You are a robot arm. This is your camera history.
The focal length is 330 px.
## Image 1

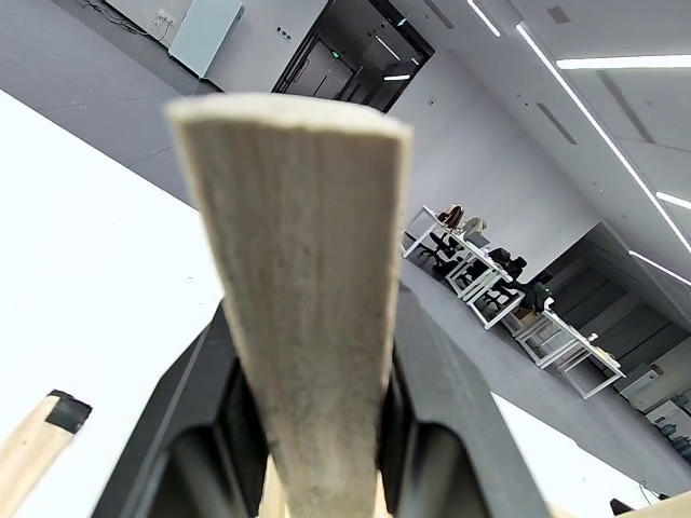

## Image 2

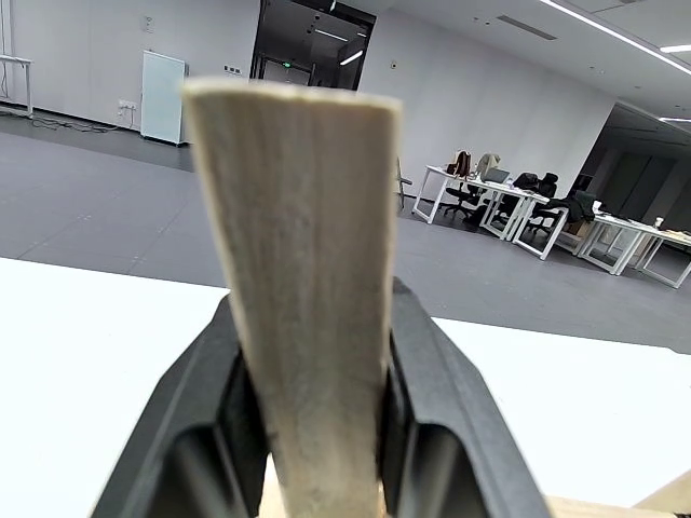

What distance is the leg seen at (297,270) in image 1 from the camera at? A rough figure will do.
Somewhere near 5 centimetres.
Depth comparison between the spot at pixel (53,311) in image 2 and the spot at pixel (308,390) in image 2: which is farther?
The farther one is the spot at pixel (53,311) in image 2.
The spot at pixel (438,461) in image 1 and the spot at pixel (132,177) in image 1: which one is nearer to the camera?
The spot at pixel (438,461) in image 1, by the look of it.
